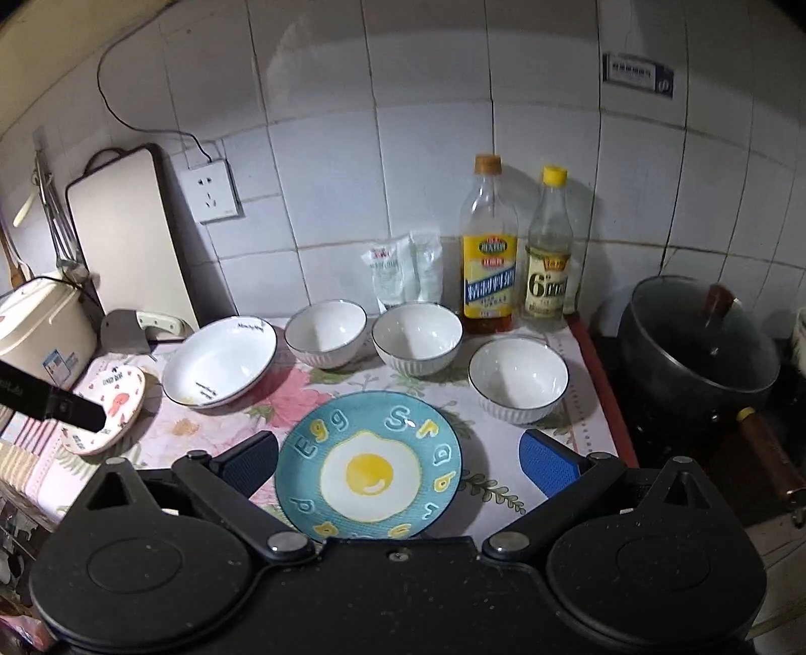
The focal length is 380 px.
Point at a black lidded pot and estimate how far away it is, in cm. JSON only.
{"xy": [697, 343], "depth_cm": 38.4}
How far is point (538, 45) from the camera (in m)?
0.331
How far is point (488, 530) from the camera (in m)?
0.336
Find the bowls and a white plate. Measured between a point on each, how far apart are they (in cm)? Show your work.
Bowls: pixel (325, 332), depth ≈ 56.7 cm
White plate: pixel (218, 361), depth ≈ 57.2 cm
Difference across the image ≈ 19.1 cm
Depth difference = 57.2 − 56.7 = 0.5 cm
Distance = √(difference across the image² + depth difference²) = √(19.1² + 0.5²) = 19.1 cm
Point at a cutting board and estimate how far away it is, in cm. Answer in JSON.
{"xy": [131, 236], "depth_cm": 51.7}
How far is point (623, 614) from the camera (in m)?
0.035
